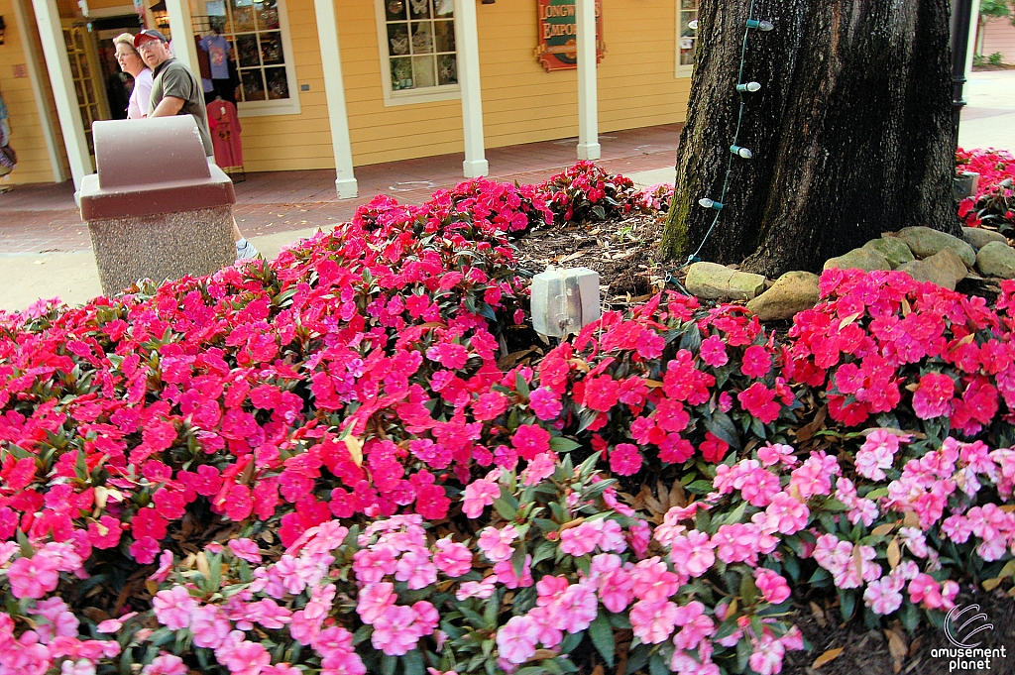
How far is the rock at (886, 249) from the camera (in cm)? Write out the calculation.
Edge pixels: (863, 246), (914, 259)
Actual size ≈ 19.0 cm
Size in the image = sqrt((914 - 863)^2 + (259 - 246)^2) = 53 px
Focal length ≈ 780 px
Distance from the camera = focal length * actual size / size in the image = 780 * 19.0 / 53 = 279.6 cm
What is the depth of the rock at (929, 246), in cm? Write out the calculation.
Edge pixels: (897, 236), (974, 251)
Actual size ≈ 29.0 cm
Size in the image = sqrt((974 - 897)^2 + (251 - 236)^2) = 78 px
Distance from the camera = focal length * actual size / size in the image = 780 * 29.0 / 78 = 290.0 cm
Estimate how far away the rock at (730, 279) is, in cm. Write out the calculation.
Edge pixels: (685, 277), (764, 288)
Actual size ≈ 28.7 cm
Size in the image = sqrt((764 - 685)^2 + (288 - 277)^2) = 80 px
Distance from the camera = focal length * actual size / size in the image = 780 * 28.7 / 80 = 279.8 cm
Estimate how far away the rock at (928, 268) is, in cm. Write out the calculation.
Edge pixels: (900, 264), (960, 280)
Actual size ≈ 21.6 cm
Size in the image = sqrt((960 - 900)^2 + (280 - 264)^2) = 62 px
Distance from the camera = focal length * actual size / size in the image = 780 * 21.6 / 62 = 271.7 cm
